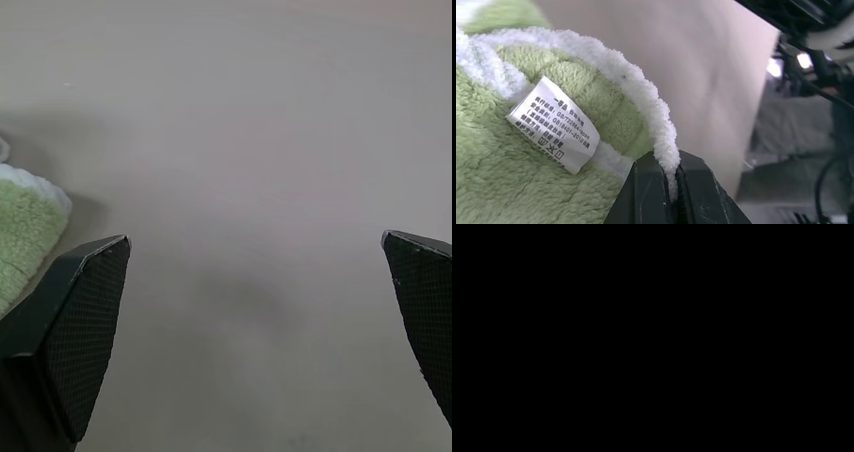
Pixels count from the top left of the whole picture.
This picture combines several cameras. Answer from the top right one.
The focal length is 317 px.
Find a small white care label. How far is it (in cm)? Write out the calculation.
Pixel: (552, 125)
Edges: (526, 96), (590, 158)
Size in pixels = sqrt((590 - 526)^2 + (158 - 96)^2) = 89 px
Actual size: about 2.8 cm
Depth = focal length * actual size / size in pixels = 317 * 2.8 / 89 = 10.0 cm
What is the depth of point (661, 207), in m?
0.067
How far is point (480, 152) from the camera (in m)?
0.087
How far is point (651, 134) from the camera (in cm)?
8.9
